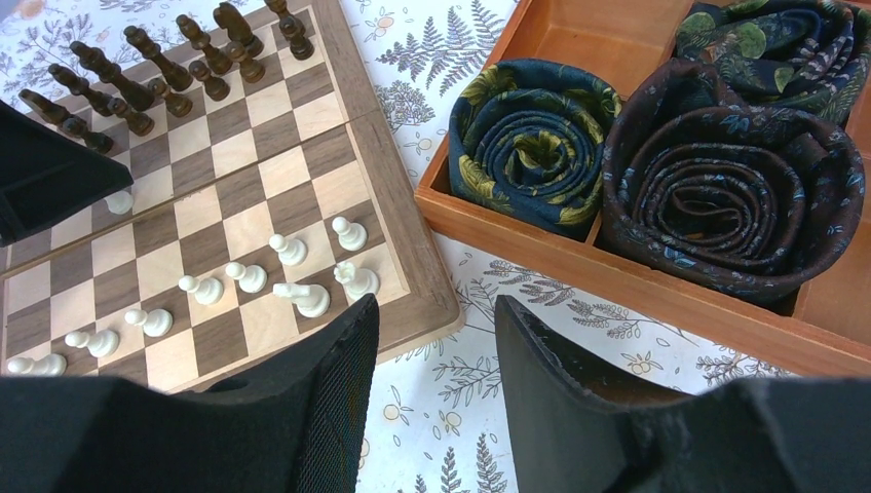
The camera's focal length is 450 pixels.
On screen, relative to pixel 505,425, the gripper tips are higher.
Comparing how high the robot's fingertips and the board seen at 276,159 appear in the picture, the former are lower.
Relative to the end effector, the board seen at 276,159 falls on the left.
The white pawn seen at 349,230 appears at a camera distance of 23.6 cm.
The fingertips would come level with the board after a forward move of 14.4 cm.
